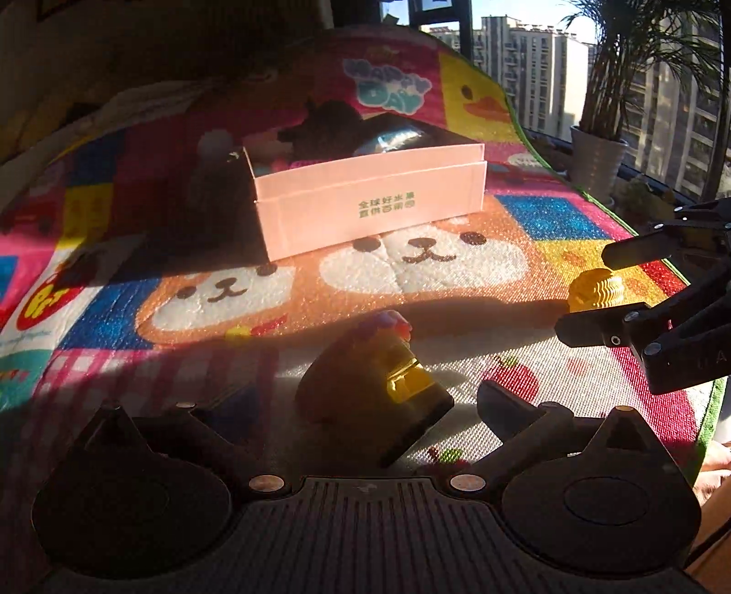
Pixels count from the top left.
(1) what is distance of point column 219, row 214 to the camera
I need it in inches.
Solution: 13.4 in
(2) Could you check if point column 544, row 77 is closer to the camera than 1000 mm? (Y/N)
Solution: N
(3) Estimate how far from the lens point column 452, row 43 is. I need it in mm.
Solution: 2132 mm
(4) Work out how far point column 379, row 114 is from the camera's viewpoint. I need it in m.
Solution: 0.391 m
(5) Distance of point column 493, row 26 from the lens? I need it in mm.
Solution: 1938 mm
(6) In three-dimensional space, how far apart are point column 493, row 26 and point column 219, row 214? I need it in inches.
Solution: 114.1 in
